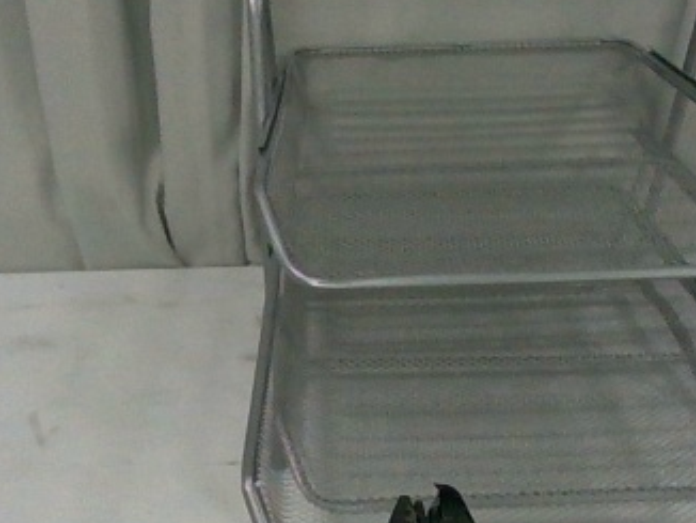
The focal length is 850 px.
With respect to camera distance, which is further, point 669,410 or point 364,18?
point 364,18

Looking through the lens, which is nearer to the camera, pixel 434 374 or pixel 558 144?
pixel 434 374

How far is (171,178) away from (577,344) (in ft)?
1.09

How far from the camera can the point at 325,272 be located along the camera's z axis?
38.7 cm

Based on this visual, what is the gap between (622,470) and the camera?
1.620ft

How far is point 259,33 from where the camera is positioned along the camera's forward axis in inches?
20.75

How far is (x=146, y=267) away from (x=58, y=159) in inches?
4.64

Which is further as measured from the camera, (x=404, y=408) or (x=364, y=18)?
(x=364, y=18)

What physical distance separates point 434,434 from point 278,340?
14.7 cm

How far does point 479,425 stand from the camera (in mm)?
529

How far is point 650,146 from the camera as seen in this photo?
0.68 m

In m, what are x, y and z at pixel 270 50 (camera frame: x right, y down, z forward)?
(-0.050, -0.135, 0.554)

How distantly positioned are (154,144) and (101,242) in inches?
3.77

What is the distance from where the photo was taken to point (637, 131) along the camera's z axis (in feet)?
2.28

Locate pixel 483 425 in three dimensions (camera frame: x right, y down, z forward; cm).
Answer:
(8.5, 10.3, 52.9)

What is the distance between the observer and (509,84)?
2.220 feet

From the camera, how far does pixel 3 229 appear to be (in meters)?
0.70

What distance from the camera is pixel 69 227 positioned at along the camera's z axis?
2.298ft

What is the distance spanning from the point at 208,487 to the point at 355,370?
0.462ft

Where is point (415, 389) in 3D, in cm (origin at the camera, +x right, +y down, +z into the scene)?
(4.4, 8.6, 56.2)

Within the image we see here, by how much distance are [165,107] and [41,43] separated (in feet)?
0.32
